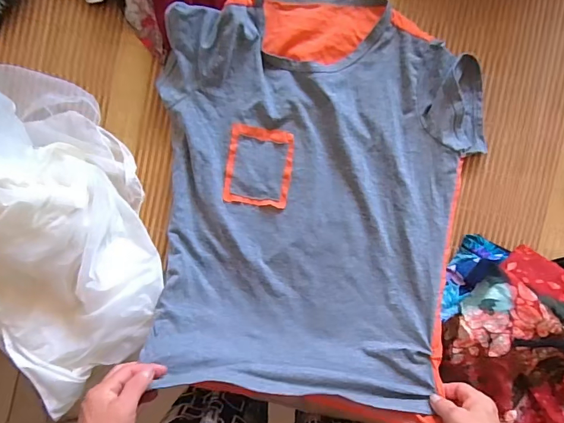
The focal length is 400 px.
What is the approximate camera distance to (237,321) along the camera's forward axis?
54.2 centimetres

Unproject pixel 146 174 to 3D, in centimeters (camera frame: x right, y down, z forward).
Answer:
(-18.2, -4.9, 56.9)

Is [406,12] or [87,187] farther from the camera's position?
[406,12]

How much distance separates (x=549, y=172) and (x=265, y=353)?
0.458 meters

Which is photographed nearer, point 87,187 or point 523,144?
point 87,187

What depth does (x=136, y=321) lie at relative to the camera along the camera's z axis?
1.654 feet

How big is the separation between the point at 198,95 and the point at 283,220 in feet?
0.645

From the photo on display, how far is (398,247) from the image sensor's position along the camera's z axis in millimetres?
536

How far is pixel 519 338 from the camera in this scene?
454mm

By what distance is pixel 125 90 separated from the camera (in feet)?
1.871

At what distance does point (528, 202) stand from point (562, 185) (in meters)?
0.053

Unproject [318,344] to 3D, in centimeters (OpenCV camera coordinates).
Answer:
(4.9, 18.0, 53.0)

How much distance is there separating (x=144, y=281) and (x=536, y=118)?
56.3cm

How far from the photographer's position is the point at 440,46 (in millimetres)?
520

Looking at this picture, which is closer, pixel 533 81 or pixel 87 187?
pixel 87 187

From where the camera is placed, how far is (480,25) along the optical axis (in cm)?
54.8

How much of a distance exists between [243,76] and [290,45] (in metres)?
0.075

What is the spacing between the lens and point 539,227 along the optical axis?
20.90 inches

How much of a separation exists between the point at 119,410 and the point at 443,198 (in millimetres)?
451

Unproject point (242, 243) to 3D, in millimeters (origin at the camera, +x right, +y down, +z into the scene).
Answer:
(-52, 43, 541)

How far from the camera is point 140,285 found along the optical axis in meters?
0.514
